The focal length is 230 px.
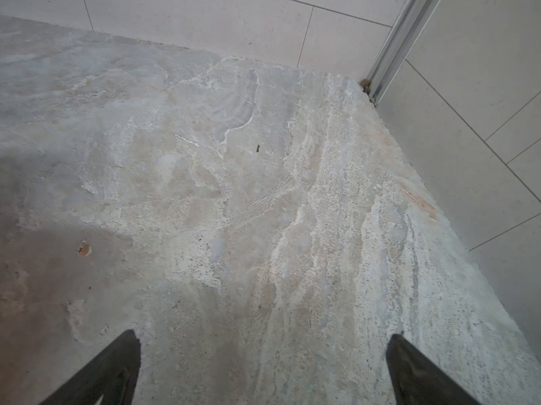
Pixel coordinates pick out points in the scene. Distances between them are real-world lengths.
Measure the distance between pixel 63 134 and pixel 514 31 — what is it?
459 mm

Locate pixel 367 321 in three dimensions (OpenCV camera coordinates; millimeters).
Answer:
(71, 82, 163)

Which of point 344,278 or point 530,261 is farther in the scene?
point 530,261

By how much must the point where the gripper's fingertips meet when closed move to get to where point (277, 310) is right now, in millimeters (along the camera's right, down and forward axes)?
(5, 16, 63)

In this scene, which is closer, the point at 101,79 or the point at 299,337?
the point at 299,337

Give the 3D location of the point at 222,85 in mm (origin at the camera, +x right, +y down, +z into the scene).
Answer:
(-62, -141, 303)

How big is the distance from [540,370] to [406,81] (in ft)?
1.186

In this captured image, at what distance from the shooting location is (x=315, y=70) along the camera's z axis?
39.2 cm

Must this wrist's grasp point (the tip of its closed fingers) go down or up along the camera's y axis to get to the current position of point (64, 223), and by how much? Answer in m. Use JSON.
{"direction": "up", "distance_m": 0.040}

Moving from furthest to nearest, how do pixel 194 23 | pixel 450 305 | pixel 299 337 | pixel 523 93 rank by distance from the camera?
1. pixel 194 23
2. pixel 523 93
3. pixel 450 305
4. pixel 299 337

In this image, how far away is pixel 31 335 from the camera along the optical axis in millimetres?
121

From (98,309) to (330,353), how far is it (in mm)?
145

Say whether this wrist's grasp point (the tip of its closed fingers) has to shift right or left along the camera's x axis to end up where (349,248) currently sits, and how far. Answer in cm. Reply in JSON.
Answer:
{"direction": "right", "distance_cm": 6.9}

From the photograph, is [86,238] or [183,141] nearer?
[86,238]

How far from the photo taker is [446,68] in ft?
1.028

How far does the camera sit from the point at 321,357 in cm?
14.3

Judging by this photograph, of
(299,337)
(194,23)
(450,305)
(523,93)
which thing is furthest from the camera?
(194,23)

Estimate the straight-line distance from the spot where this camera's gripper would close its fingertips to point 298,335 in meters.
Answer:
0.066

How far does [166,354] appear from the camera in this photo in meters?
0.128

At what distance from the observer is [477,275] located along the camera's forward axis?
0.697 ft

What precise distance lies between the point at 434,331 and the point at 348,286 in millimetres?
71

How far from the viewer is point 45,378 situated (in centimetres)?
11.2

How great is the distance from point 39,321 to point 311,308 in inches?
6.35

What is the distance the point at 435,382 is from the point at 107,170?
236mm

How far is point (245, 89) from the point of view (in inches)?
12.18

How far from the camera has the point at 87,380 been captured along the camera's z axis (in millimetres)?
68

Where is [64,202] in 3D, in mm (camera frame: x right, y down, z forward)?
(-150, 0, 169)
